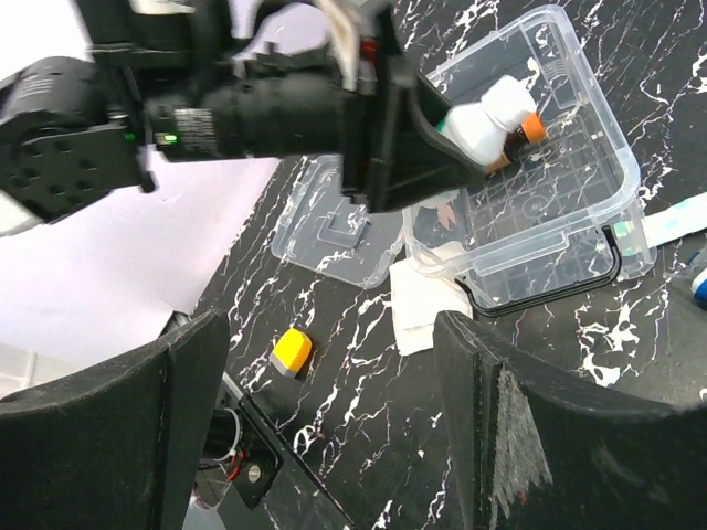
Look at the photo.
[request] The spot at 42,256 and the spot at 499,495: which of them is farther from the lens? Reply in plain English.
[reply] Measured from the camera, the farther of the spot at 42,256 and the spot at 499,495 is the spot at 42,256.
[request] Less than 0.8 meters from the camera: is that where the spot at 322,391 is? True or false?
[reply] True
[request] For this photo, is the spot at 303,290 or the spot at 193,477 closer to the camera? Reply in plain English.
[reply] Between the spot at 303,290 and the spot at 193,477, the lens is nearest to the spot at 193,477.
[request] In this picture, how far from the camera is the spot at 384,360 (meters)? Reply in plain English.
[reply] The estimated depth of the spot at 384,360 from the camera is 0.470 meters.
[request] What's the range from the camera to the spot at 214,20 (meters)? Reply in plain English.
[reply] The depth of the spot at 214,20 is 0.206 meters.
